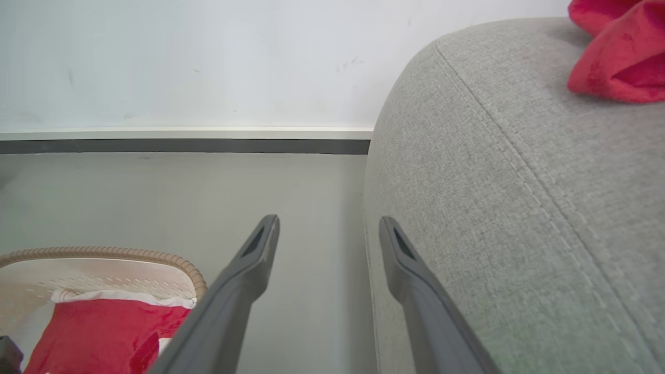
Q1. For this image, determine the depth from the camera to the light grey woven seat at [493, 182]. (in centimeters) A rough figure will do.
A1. 12 cm

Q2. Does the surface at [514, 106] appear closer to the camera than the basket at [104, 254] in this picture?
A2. yep

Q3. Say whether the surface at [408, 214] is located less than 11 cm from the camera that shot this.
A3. nope

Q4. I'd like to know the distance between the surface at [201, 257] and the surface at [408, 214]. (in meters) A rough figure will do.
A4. 0.39 m

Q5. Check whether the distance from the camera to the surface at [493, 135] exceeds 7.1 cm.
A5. yep

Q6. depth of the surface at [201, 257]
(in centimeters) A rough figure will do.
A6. 44 cm

